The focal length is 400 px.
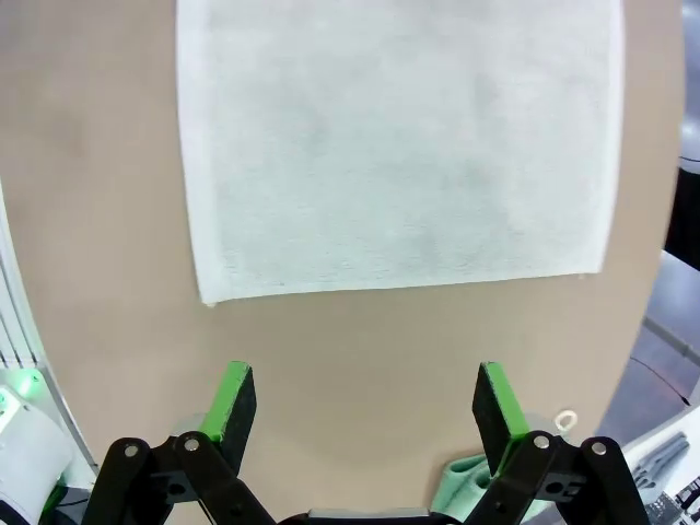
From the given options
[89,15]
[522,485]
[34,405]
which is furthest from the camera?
[34,405]

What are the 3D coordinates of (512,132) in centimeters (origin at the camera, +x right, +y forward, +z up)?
(11.3, 25.5, 9.8)

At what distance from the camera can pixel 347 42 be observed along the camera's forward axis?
21.2 centimetres

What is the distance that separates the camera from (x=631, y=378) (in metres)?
1.882

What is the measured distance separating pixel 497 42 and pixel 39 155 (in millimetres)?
312

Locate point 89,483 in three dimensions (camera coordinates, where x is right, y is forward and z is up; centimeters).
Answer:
(-40.2, 44.7, -32.5)

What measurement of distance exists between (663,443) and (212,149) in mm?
921

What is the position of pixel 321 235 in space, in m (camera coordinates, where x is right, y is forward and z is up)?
(-0.020, 0.255, 0.023)

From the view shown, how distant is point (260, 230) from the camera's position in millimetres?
245

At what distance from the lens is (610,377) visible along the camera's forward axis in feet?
1.324

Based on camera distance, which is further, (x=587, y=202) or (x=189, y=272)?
(x=587, y=202)

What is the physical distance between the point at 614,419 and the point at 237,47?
8.998 feet

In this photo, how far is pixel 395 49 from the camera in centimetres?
21.9

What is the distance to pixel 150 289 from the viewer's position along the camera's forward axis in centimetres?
24.2

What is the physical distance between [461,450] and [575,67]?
0.373 metres

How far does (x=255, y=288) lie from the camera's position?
0.850 ft

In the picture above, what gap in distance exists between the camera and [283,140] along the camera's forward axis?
0.227 metres

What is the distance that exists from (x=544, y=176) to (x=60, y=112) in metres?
0.341

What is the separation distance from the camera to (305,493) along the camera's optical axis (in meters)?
0.352

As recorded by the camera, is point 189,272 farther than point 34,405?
No

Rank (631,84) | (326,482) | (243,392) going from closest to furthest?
(243,392) → (631,84) → (326,482)

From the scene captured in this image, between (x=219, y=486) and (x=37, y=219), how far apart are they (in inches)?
9.29

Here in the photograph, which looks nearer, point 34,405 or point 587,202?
point 587,202
